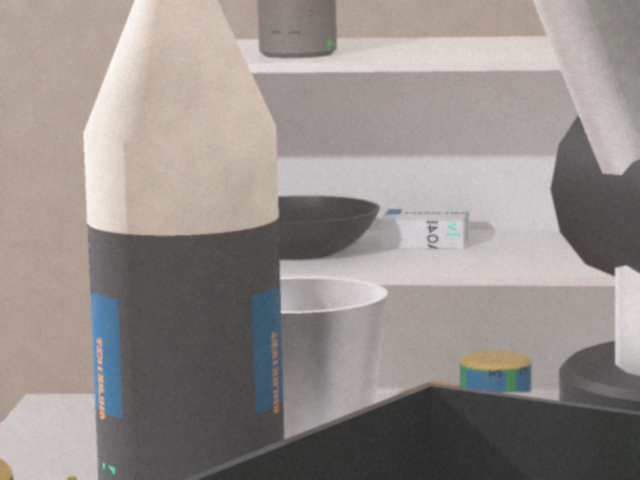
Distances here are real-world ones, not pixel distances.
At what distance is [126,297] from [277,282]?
6.2 centimetres

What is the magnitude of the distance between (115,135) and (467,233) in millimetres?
1569

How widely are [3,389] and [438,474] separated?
329.4cm

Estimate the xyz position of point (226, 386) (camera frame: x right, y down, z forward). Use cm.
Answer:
(-3.6, 5.7, 86.4)

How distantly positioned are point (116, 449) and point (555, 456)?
0.175 metres

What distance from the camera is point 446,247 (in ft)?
7.737

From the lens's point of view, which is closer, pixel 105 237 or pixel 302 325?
pixel 105 237

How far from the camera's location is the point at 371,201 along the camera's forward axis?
2382 mm

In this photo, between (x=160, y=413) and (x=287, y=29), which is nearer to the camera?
(x=160, y=413)

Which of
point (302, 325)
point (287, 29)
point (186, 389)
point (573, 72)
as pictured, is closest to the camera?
point (186, 389)

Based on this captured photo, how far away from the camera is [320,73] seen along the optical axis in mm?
2461

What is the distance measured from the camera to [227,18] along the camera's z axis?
4.347 metres

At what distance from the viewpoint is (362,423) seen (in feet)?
2.873

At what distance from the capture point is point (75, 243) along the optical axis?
165.43 inches

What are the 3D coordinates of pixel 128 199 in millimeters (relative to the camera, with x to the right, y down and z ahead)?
(-73, -16, 853)

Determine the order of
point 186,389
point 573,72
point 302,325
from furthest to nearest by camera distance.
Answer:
1. point 573,72
2. point 302,325
3. point 186,389

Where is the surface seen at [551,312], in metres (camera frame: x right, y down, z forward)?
(0.257, 0.081, 2.473)

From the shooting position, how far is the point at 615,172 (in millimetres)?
1074

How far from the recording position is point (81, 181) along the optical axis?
4192 millimetres

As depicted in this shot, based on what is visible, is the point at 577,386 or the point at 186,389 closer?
the point at 186,389

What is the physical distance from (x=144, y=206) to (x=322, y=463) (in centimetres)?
12.0

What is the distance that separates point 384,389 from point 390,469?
1622 millimetres

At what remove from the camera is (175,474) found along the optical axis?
2.844 feet
